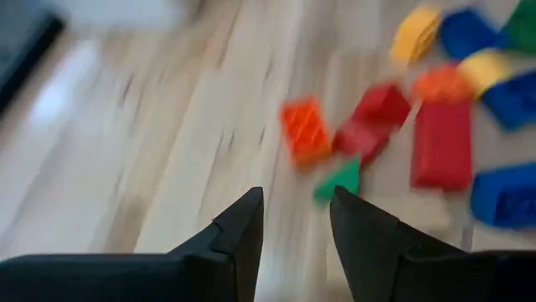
**Question:** To set a sponge in the opposite half of the image from the red block at [441, 164], should the robot put it in the left or right half?
**Answer:** Left.

**Question:** Would the red block at [441, 164] be right of centre in a horizontally flipped copy of this image?
**Answer:** No.

**Question:** If a visual-servo error is the blue block at [503, 196]'s pixel position minus the orange block at [304, 125]'s, does the x part of that error point left or right?
**Answer:** Right.

**Question:** To put the blue block at [503, 196] dead centre, is aiming the camera a bit more to the left the correct fix?
**Answer:** No.

